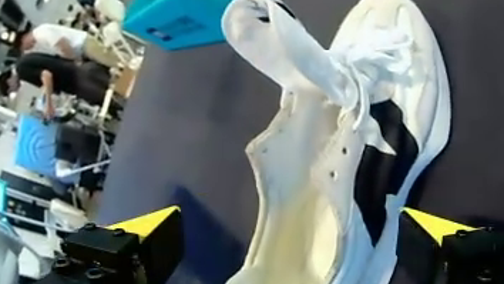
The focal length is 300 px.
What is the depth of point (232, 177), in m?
0.382
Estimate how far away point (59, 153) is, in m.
1.980
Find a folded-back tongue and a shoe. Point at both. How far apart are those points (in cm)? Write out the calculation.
Folded-back tongue: at (261, 27), depth ≈ 18.3 cm
Shoe: at (359, 127), depth ≈ 17.5 cm
Difference in the image plane ≈ 8.6 cm
Depth difference = 18.3 - 17.5 = 0.8 cm
Total distance = sqrt(difference in the image plane^2 + depth difference^2) = sqrt(8.6^2 + 0.8^2) = 8.6 cm
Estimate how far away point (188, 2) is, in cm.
38.9
